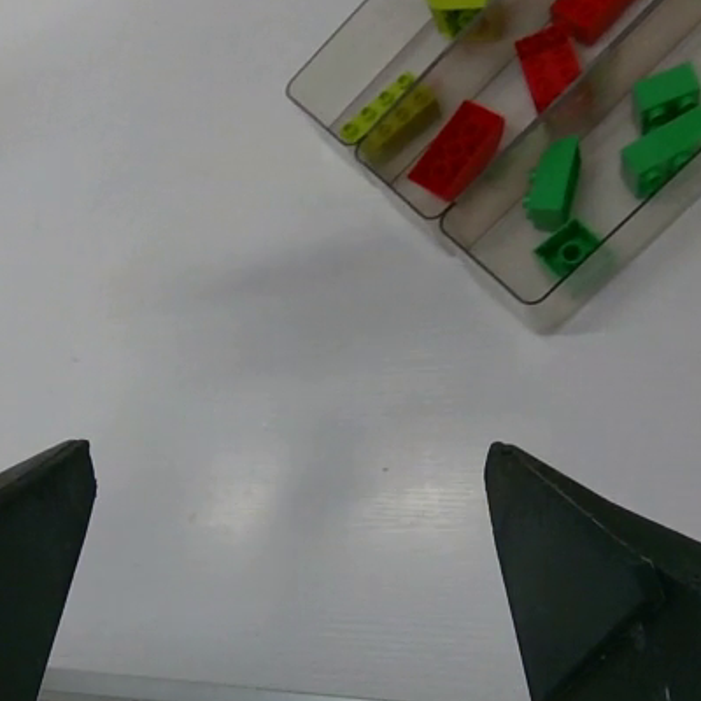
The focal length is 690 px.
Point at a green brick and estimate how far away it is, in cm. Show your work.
Position in the image: (549, 200)
Edge pixels: (541, 228), (563, 139)
Span in pixels = √((563 − 541)² + (228 − 139)²) = 92 px
Real span ≈ 5.1 cm
Distance from the camera = focal length × real span / span in pixels = 690 × 5.1 / 92 = 38.2 cm
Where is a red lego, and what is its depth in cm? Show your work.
Position in the image: (467, 141)
Edge pixels: (430, 192), (491, 111)
Span in pixels = √((491 − 430)² + (192 − 111)²) = 101 px
Real span ≈ 6.4 cm
Distance from the camera = focal length × real span / span in pixels = 690 × 6.4 / 101 = 43.7 cm
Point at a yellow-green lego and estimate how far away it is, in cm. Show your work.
Position in the image: (358, 127)
Edge pixels: (343, 141), (411, 73)
Span in pixels = √((411 − 343)² + (141 − 73)²) = 96 px
Real span ≈ 6.6 cm
Distance from the camera = focal length × real span / span in pixels = 690 × 6.6 / 96 = 47.4 cm
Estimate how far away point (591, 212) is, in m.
0.416
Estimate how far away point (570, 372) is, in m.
0.401
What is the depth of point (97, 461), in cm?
53.3
